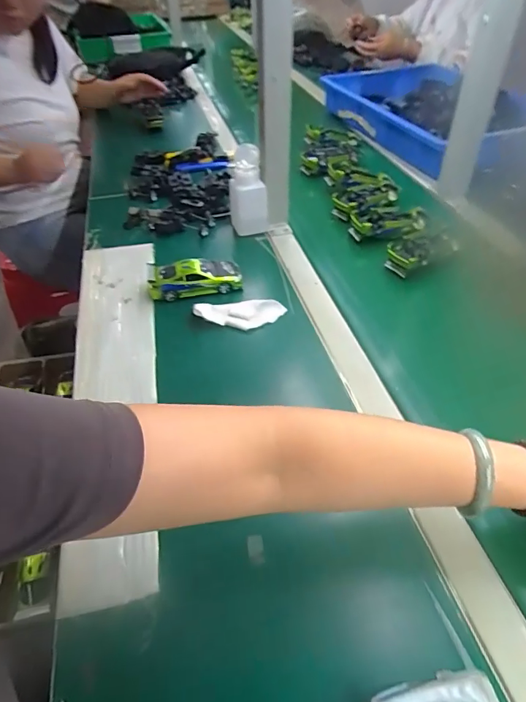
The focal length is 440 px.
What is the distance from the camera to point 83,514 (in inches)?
8.85

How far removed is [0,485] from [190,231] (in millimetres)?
612

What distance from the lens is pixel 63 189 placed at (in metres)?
1.09

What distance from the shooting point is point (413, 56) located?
1.31 meters

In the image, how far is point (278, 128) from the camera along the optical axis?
2.341ft

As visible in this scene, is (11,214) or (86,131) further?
(86,131)

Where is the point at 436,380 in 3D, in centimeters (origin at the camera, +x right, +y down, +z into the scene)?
(34.2, 5.7, 86.7)

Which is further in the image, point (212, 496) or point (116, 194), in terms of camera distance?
point (116, 194)

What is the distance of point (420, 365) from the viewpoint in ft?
2.87

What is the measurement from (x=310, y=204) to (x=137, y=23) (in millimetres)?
1844

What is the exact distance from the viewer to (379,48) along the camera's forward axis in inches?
52.12

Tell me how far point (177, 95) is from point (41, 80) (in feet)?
1.26

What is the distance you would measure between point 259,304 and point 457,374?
0.47m

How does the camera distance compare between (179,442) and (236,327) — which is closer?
(179,442)

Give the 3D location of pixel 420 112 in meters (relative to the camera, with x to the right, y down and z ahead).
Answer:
(0.347, -0.526, 0.972)

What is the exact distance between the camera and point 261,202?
71.2 cm

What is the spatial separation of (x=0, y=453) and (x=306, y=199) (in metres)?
0.85

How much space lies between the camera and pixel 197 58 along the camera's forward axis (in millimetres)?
1550

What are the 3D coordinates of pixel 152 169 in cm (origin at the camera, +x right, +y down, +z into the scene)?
(-22.7, -37.4, 90.5)

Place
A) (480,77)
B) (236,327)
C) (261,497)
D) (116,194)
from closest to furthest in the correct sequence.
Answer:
(261,497), (236,327), (480,77), (116,194)

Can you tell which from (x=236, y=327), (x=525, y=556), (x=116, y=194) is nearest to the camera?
(x=525, y=556)

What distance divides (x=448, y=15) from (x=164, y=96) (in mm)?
876

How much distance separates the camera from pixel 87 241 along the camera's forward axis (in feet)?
2.45
